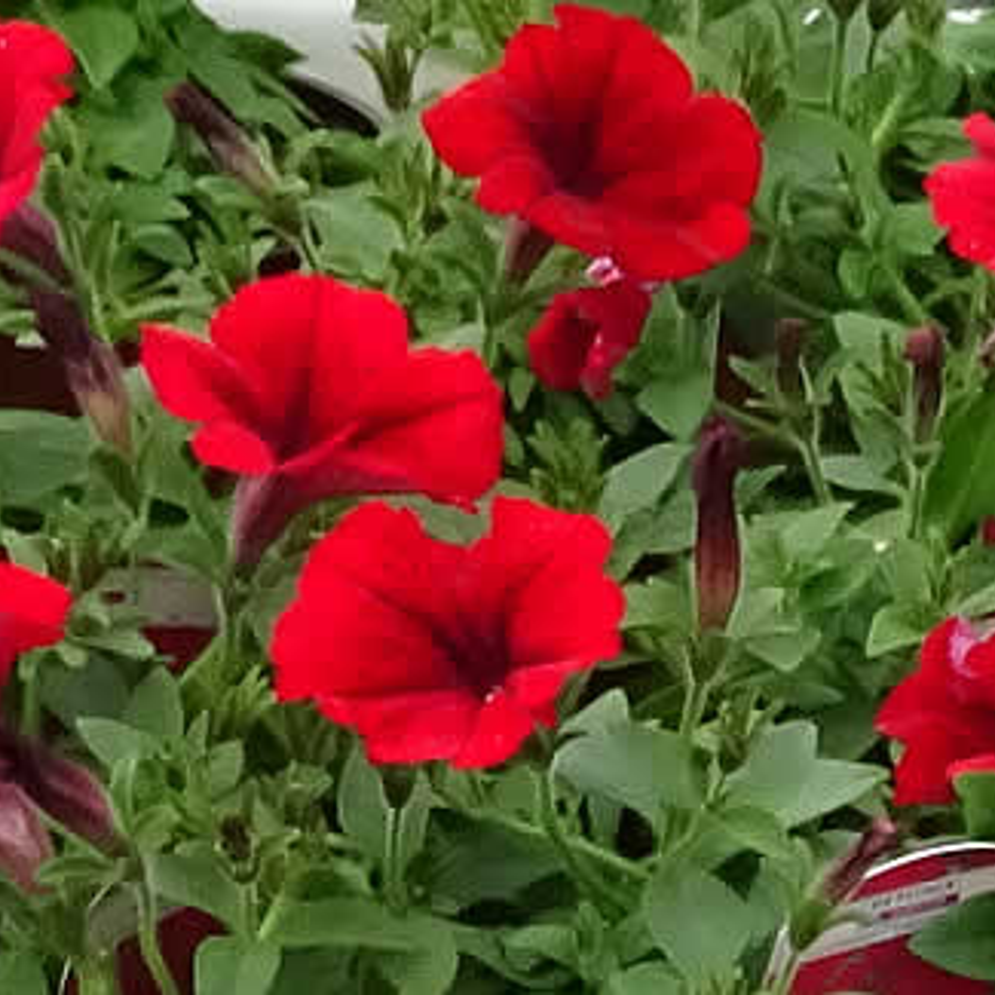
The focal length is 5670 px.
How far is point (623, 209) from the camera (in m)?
1.17
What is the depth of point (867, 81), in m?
1.31
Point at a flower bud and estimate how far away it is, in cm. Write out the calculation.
Position in the image: (717, 521)
Opposite edges: (714, 417), (717, 629)
Size in pixels = √((717 − 714)² + (629 − 417)²) = 212 px
Physical size ≈ 4.1 cm
Distance = focal length × physical size ÷ size in pixels = 5670 × 4.1 ÷ 212 = 109.7 cm
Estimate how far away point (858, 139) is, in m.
1.29
